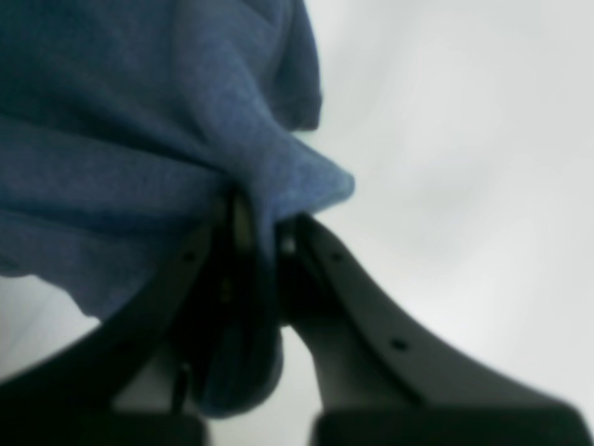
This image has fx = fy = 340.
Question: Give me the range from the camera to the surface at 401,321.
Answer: 6.5 cm or so.

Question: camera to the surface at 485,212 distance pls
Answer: That's 27.1 cm.

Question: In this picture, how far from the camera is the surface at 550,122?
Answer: The camera is 28.2 cm from the surface at 550,122.

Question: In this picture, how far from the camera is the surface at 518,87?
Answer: I'd say 28.2 cm.

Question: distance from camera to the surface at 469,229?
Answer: Maybe 26.9 cm.

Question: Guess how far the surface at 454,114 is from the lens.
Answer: It's roughly 27.5 cm from the lens.

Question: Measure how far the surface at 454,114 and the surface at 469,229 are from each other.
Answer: I'd say 8.9 cm.

